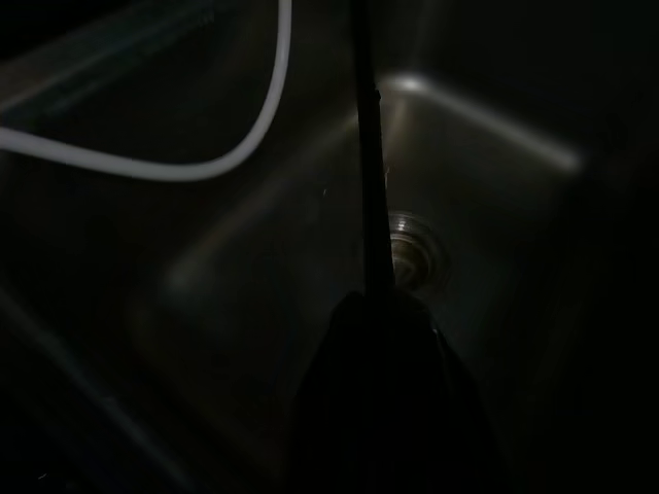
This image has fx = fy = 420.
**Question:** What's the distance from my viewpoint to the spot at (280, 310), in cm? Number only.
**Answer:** 34.7

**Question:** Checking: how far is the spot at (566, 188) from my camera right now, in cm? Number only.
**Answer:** 42.7

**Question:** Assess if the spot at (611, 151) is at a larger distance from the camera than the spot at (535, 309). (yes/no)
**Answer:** yes

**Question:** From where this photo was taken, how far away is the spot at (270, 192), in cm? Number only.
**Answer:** 39.6

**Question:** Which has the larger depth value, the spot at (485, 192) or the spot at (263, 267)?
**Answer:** spot at (485, 192)

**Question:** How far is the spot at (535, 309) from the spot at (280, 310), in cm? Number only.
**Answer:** 21.4

